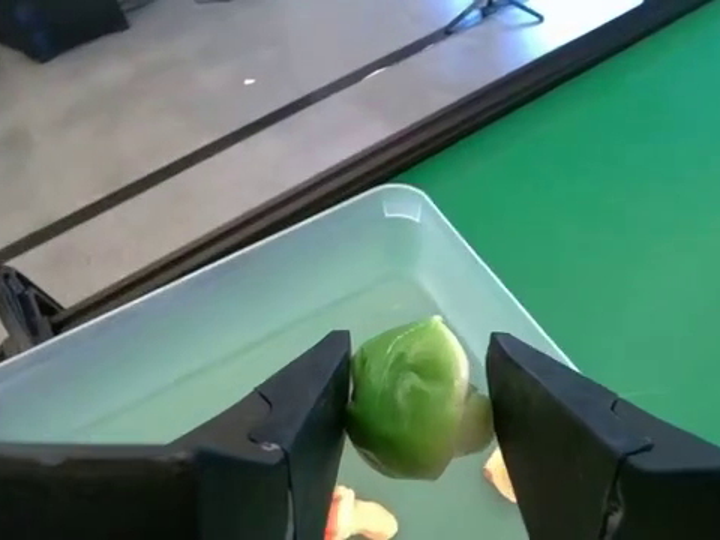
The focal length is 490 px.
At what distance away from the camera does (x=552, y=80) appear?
0.377m

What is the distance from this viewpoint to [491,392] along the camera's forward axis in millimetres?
93

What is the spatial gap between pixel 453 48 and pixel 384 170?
1831 mm

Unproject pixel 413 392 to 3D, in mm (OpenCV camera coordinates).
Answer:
(10, 23, 91)

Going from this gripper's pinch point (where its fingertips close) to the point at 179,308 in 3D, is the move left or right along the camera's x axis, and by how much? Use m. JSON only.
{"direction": "left", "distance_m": 0.104}

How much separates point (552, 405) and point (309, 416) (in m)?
0.036

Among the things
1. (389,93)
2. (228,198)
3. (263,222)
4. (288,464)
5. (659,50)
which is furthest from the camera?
(389,93)

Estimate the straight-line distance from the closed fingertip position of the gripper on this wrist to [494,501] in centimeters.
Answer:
14.2

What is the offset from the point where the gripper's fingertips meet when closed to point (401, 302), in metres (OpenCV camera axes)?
(0.012, -0.002, 0.165)

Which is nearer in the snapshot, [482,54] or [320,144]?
[320,144]

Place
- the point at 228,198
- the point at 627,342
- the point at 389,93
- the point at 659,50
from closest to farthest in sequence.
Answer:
the point at 627,342, the point at 659,50, the point at 228,198, the point at 389,93

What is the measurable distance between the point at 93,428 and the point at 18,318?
78 mm

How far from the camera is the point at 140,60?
2157mm

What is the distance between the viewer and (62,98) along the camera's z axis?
6.775ft

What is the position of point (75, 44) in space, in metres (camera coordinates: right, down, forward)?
(-1.289, -1.024, 2.206)

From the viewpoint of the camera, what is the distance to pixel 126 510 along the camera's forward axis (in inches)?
1.37

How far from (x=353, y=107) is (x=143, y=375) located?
5.479ft

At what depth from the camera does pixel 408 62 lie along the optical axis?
1923 millimetres

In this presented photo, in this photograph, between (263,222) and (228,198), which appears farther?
(228,198)

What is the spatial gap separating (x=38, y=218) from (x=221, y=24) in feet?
3.993

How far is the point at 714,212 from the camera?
0.960ft

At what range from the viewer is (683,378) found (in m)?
0.237

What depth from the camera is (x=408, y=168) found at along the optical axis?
347 mm

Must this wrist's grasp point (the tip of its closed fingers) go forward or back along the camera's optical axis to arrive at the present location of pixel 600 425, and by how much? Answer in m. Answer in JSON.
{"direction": "back", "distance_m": 0.044}

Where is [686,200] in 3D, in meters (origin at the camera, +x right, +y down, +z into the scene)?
(0.205, -0.044, 0.301)

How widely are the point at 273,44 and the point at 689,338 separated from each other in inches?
85.97
